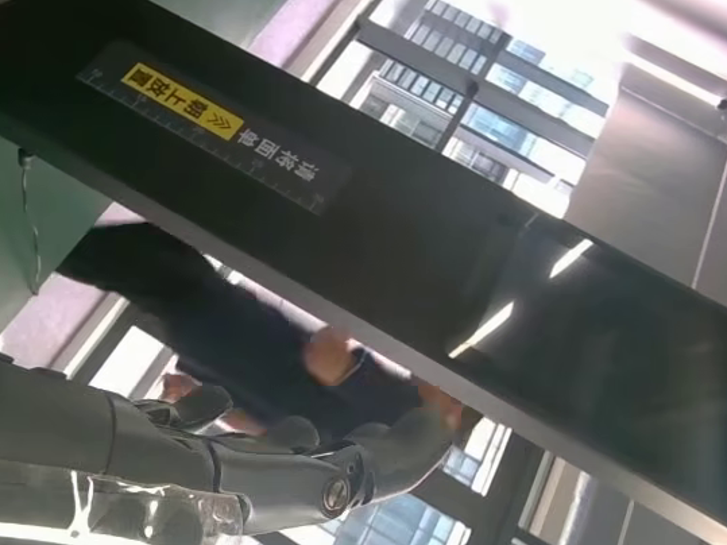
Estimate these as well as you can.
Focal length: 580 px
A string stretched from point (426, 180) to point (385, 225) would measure 1.6 inches.
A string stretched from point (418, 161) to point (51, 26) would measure 9.5 inches.
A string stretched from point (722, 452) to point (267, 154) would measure 11.2 inches.
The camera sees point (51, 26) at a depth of 13.5 inches.
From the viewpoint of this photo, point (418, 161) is 13.7 inches away.
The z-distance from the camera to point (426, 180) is 13.5 inches.
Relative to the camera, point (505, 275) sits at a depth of 12.9 inches.
